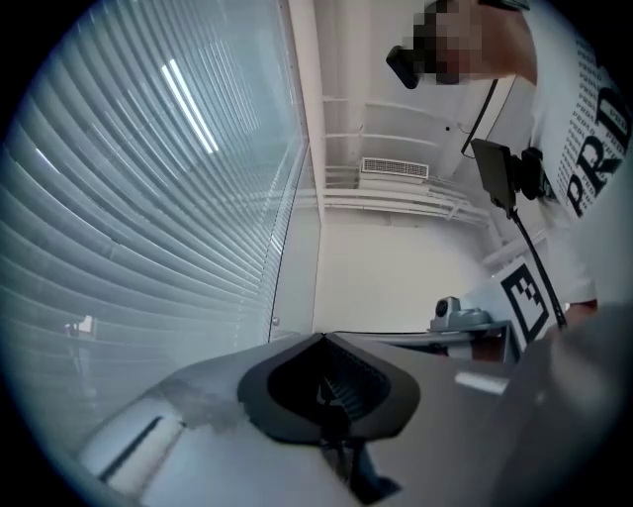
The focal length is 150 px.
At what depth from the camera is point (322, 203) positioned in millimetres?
1814

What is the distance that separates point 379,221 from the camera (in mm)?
2190

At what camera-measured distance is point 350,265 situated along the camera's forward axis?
1.875 m

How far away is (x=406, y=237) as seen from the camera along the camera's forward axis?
81.37 inches

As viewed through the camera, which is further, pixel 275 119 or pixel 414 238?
pixel 414 238

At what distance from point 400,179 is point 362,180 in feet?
1.658

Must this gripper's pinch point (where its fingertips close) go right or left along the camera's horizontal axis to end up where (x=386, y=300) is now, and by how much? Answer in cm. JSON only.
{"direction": "right", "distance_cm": 79.0}

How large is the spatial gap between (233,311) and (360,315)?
159.1cm

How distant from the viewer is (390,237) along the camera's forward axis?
6.775 ft

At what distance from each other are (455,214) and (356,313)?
2.219 meters

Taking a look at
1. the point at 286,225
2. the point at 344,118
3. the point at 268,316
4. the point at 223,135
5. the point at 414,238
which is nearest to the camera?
the point at 223,135

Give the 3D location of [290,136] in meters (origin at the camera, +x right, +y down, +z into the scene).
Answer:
(-0.143, -0.557, 0.585)

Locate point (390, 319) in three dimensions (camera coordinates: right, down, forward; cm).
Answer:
(82.8, 77.2, 161.2)

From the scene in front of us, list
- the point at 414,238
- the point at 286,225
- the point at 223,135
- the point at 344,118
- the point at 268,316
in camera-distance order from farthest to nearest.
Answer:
the point at 414,238 > the point at 344,118 > the point at 286,225 > the point at 268,316 > the point at 223,135

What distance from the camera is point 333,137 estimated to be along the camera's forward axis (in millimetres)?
1602

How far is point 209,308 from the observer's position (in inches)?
9.29

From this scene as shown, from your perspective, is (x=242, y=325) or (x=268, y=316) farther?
(x=268, y=316)

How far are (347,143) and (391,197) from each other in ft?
3.012

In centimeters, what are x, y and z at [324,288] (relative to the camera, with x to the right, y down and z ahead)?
(4.9, 40.4, 175.3)

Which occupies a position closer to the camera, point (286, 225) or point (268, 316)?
point (268, 316)

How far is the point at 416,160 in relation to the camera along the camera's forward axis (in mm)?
1747

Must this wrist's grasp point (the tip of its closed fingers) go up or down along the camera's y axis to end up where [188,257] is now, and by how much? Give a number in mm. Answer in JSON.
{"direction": "up", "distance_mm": 48}

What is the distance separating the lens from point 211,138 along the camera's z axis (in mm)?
198

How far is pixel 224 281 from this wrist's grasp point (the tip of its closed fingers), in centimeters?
27.4

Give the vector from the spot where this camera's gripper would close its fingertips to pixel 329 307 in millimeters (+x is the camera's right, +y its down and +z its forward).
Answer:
(97, 557, 1563)

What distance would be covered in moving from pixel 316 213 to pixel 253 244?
1200 mm

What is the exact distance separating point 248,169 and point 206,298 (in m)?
0.323
